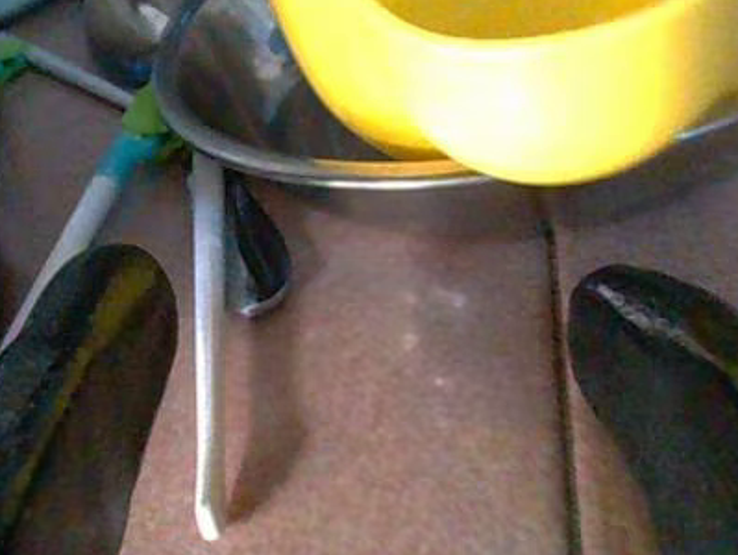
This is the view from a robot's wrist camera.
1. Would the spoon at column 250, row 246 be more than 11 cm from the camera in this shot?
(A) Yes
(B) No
(A) Yes
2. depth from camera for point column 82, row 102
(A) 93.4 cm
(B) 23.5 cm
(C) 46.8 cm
(B) 23.5 cm
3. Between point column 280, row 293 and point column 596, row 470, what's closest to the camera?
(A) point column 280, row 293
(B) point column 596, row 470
(B) point column 596, row 470
